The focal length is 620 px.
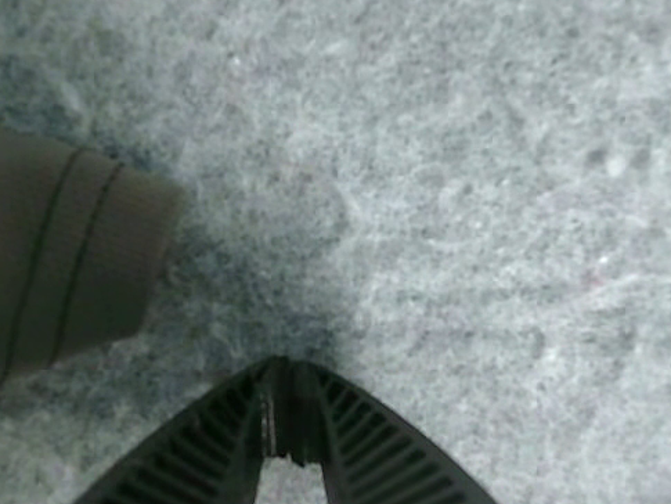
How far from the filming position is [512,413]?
0.409 feet

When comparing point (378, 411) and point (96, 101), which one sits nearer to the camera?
point (378, 411)

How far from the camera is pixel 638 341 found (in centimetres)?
12.0

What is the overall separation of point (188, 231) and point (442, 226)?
53 millimetres

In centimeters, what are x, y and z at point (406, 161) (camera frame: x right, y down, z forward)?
(1.4, -1.8, 12.6)

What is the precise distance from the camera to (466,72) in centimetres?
12.4

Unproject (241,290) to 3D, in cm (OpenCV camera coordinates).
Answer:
(-2.0, 0.8, 13.2)

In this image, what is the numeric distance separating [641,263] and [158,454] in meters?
0.09

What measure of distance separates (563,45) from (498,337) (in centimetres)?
5.9

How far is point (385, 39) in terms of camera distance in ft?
0.41

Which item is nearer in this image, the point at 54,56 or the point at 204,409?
the point at 204,409

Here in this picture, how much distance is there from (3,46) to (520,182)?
0.362 feet

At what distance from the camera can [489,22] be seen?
0.12 metres

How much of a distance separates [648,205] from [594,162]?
0.01 metres

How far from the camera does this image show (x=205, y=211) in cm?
13.2

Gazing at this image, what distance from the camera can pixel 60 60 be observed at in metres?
0.14

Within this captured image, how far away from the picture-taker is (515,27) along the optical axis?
4.79 inches

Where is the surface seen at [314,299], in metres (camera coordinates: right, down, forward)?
(-0.004, 0.010, 0.130)

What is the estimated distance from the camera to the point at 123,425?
13.5 centimetres
